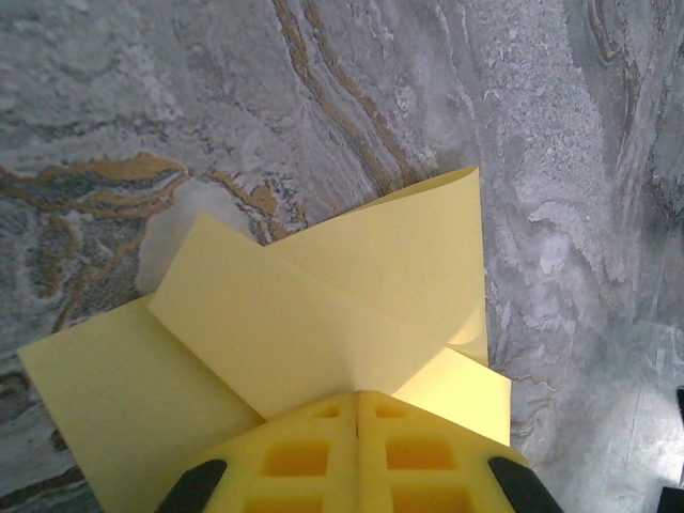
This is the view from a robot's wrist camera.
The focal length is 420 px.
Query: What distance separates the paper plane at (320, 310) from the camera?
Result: approx. 8.4 centimeters
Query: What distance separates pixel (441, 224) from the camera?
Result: approx. 10.3 centimeters
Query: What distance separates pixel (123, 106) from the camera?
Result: approx. 5.6 centimeters
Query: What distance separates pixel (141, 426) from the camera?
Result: approx. 6.5 centimeters
